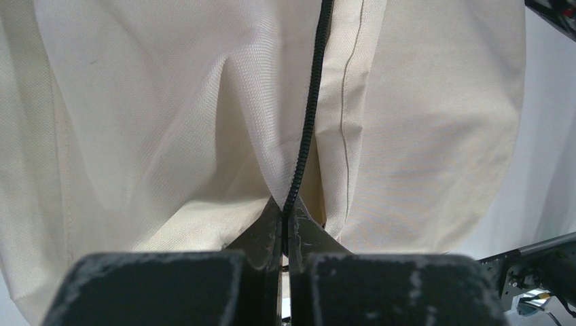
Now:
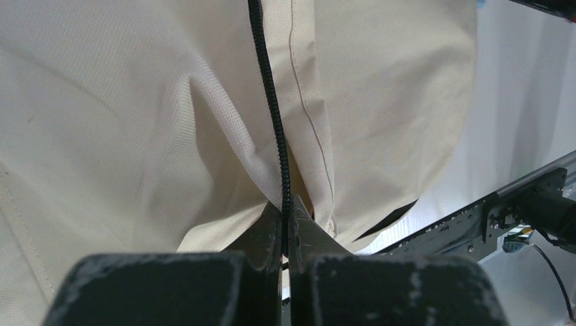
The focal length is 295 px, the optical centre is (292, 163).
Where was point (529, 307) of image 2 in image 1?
out of view
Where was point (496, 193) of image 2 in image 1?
[518, 250]
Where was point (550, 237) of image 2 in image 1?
[570, 307]
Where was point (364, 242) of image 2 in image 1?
hidden
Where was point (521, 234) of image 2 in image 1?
[537, 299]
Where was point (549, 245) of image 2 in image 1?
[567, 316]
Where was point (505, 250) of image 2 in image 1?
[518, 312]
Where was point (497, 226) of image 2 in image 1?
[515, 284]
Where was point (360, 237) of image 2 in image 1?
hidden
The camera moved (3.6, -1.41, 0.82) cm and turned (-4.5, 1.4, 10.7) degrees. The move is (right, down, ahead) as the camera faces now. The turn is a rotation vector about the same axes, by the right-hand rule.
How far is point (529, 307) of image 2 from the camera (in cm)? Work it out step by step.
Match in image 1: out of view, so can't triangulate
Estimated depth ≈ 64.7 cm
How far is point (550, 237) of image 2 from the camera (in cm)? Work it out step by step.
Match in image 1: (570, 307)
Lens distortion: small
With the camera's turn undone = (570, 307) rotated by (4.5, -1.4, -10.7) degrees = (568, 227)
Disparity in x = 568 − 550 = 18 px
Pixels from centre = 568 − 292 = 276 px
Depth = (focal length × move right − pixels from centre × move ahead) / disparity = (295 × 3.6 − 276 × 0.82) / 18 = (1062 − 226.32) / 18 = 835.68 / 18 = 46.4 cm
